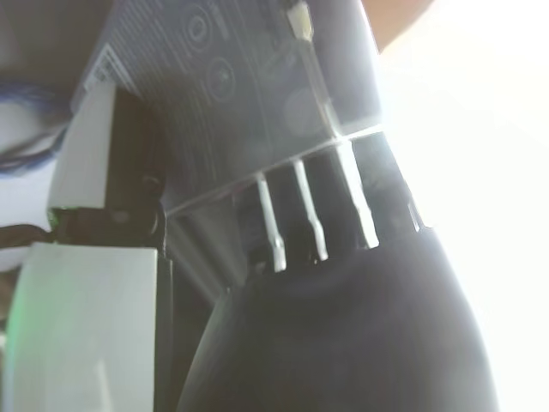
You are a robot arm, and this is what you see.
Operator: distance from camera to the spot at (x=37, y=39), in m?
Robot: 0.204 m
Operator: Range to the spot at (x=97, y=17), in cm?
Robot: 21.8 cm
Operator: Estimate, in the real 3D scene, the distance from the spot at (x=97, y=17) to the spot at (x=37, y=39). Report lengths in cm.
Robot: 4.7 cm
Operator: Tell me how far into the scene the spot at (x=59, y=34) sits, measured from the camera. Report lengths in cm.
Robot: 21.2 cm
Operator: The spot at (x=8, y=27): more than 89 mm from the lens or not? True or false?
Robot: true
